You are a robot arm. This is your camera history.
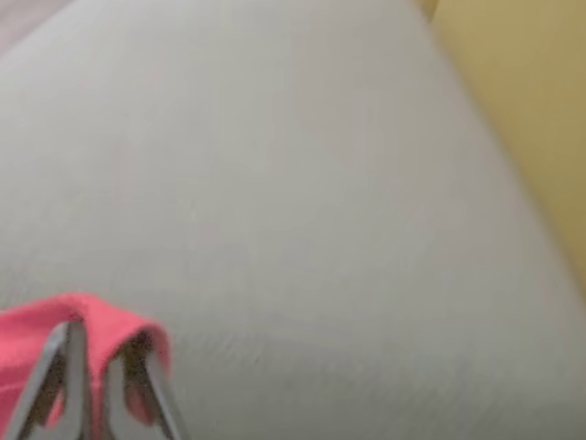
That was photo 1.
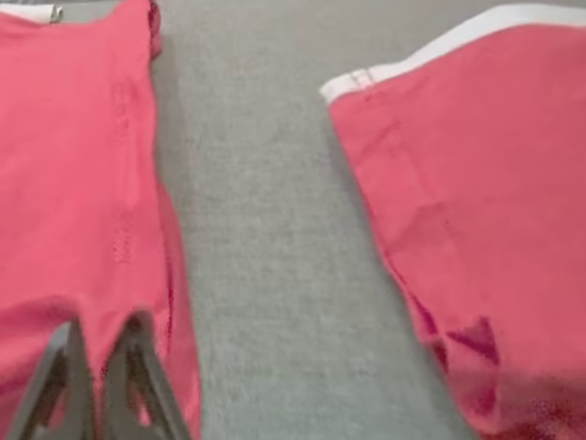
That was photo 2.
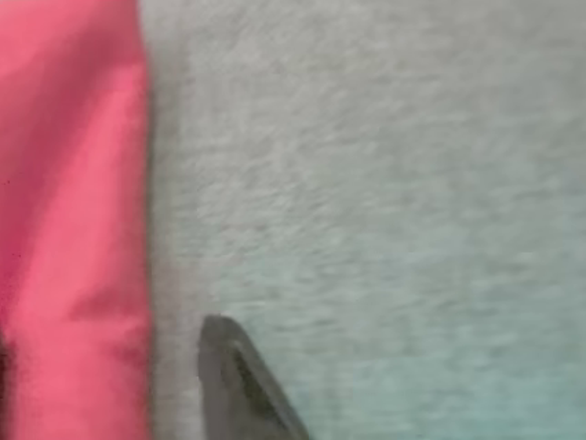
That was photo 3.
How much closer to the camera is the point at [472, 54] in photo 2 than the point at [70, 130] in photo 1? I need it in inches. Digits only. 11.4
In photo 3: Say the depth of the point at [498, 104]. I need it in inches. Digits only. 4.9
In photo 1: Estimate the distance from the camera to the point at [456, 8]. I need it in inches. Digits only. 46.5
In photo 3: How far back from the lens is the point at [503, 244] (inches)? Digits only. 4.2
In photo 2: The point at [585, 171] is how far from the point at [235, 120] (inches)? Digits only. 4.5
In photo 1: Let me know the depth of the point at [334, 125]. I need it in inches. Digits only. 25.1
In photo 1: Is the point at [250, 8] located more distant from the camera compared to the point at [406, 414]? yes
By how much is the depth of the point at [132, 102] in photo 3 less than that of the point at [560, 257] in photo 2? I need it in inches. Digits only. 2.9
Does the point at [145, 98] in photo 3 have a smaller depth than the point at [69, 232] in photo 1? yes
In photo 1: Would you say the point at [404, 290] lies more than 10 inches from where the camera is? yes
